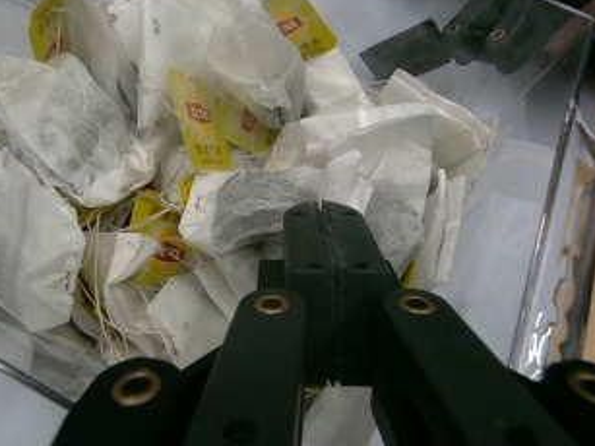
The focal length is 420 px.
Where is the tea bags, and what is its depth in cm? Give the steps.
Position in the image: (109, 146)
Opposite edges: (0, 57), (128, 192)
Apparent size = sqrt((128 - 0)^2 + (192 - 57)^2) = 186 px
Physical size ≈ 5.4 cm
Depth = focal length * physical size / apparent size = 420 * 5.4 / 186 = 12.2 cm
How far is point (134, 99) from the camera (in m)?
0.136
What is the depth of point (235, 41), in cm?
12.0
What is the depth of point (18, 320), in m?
0.123
